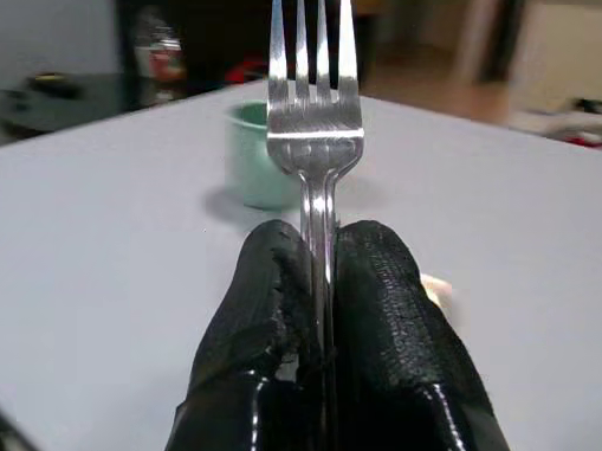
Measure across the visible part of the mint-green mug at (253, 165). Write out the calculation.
Actual size ~ 9.1 cm
Opposite edges: (232, 108), (271, 210)
Size in the image = sqrt((271 - 232)**2 + (210 - 108)**2) = 109 px
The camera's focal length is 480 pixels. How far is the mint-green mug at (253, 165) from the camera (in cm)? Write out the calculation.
Depth = focal length * actual size / size in the image = 480 * 9.1 / 109 = 40.1 cm
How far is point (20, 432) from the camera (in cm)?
20.8
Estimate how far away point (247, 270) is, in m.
0.077
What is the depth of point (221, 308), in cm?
7.2
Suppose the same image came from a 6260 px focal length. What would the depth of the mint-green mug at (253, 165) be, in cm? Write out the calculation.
Depth = focal length * actual size / size in the image = 6260 * 9.1 / 109 = 522.6 cm
